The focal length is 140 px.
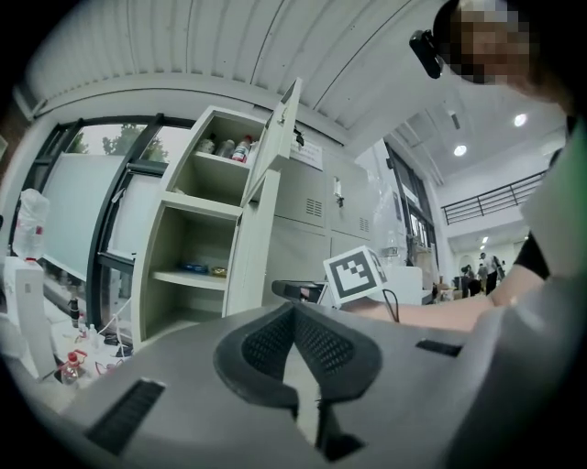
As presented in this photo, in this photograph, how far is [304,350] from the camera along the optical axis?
0.09 metres

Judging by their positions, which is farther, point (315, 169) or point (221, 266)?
point (221, 266)

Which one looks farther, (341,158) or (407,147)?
(407,147)

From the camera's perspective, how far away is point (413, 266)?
1546 mm

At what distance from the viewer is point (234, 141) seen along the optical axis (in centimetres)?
60.7

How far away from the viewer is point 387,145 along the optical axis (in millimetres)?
3025

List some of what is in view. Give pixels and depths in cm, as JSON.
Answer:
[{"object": "locker cabinet", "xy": [313, 206], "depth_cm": 52.4}, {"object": "shelf", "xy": [187, 278], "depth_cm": 35.2}]

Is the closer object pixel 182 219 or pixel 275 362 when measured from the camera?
pixel 275 362

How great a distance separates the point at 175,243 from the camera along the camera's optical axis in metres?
0.51

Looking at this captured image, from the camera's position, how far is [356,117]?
124.5cm

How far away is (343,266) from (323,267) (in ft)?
1.02

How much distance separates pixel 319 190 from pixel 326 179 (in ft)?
0.26

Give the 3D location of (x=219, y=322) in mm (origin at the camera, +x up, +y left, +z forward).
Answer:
(-53, 43, 69)

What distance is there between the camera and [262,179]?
0.657ft

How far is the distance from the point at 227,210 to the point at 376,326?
42.7 centimetres

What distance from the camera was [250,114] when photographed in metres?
1.05

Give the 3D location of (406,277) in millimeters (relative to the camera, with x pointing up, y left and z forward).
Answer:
(-266, -714, 705)

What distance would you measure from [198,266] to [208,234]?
17.7 cm
